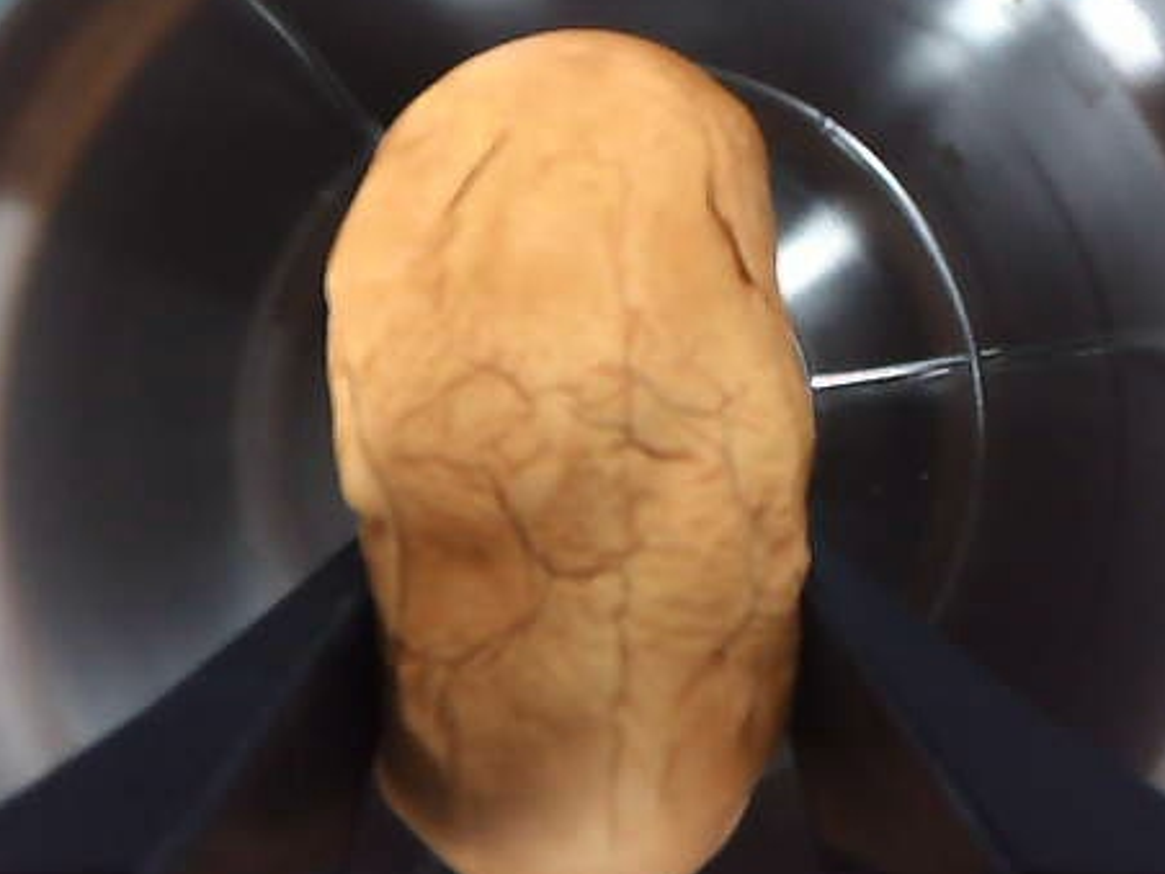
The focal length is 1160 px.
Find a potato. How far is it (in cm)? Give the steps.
Position in the image: (570, 478)
Opposite edges: (350, 503), (812, 442)
Size in the image = sqrt((812 - 350)^2 + (503 - 442)^2) = 466 px
Actual size: about 4.0 cm
Depth = focal length * actual size / size in the image = 1160 * 4.0 / 466 = 10.0 cm
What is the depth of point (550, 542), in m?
0.094
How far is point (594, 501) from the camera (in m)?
0.094
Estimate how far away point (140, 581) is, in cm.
14.8
